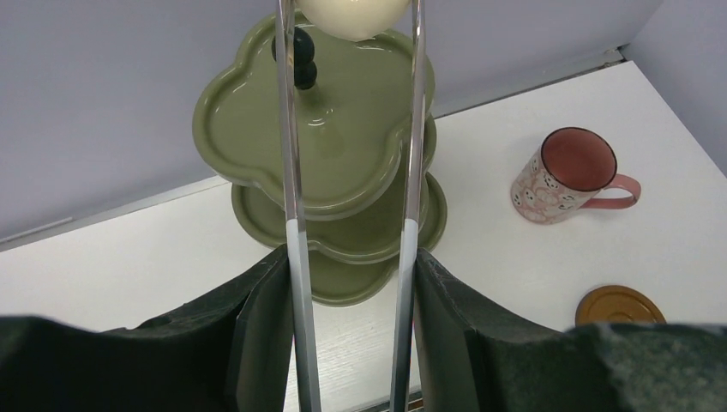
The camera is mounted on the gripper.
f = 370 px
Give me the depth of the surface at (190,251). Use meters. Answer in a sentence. From the lens, the surface at (190,251) is about 0.530 m away.
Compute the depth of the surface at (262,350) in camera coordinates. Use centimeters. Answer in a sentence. The distance from the camera to the surface at (262,350) is 9.3 cm.
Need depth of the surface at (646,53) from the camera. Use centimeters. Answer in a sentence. Along the camera's viewing axis, the surface at (646,53) is 63.7 cm out.
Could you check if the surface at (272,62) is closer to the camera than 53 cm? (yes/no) Yes.
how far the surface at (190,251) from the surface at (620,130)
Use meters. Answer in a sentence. Measured point to point, the surface at (190,251) and the surface at (620,130) are 0.681 m apart.
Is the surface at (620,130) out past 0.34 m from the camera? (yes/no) Yes.
